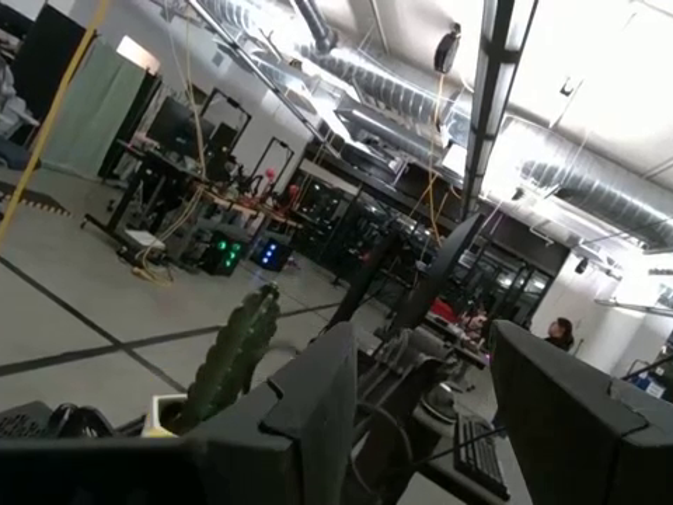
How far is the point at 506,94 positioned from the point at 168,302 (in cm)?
299.6

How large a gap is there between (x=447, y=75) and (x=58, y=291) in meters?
3.661

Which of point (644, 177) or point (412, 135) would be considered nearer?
point (644, 177)

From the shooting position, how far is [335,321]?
4.407 feet

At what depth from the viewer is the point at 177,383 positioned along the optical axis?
2751 millimetres

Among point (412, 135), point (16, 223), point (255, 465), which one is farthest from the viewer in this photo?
point (412, 135)

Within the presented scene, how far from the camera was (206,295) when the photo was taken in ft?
14.616

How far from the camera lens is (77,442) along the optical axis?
3.7 cm

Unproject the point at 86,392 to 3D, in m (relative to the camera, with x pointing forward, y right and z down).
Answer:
(2.286, -1.202, 0.674)

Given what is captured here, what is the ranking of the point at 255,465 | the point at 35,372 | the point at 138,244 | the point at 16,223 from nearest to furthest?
the point at 255,465 < the point at 35,372 < the point at 16,223 < the point at 138,244

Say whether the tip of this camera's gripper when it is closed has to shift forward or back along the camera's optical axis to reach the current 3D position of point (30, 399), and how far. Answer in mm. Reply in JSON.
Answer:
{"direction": "forward", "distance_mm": 1950}

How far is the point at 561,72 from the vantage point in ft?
10.759

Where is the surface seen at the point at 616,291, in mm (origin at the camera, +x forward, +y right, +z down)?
(4970, 3250, 446)

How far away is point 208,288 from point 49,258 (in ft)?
4.779

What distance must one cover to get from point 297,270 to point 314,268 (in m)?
0.270

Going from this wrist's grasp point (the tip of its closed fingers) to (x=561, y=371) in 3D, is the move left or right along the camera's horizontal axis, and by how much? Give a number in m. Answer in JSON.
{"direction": "right", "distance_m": 0.018}

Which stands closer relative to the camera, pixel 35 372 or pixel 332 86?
pixel 35 372

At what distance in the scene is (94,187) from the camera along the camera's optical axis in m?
5.844

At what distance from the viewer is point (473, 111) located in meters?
3.043

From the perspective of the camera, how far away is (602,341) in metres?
4.935

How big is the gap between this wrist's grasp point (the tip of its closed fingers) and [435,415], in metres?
1.205

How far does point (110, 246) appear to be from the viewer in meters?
4.361

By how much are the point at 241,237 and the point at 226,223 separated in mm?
259

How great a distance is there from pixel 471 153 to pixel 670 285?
3030 millimetres

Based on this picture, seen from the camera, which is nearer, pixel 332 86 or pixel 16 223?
pixel 16 223

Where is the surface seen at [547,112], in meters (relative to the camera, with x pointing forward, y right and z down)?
(3.910, 1.893, -1.254)

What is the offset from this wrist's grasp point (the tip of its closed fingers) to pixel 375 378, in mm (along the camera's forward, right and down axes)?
(437, 27, 131)
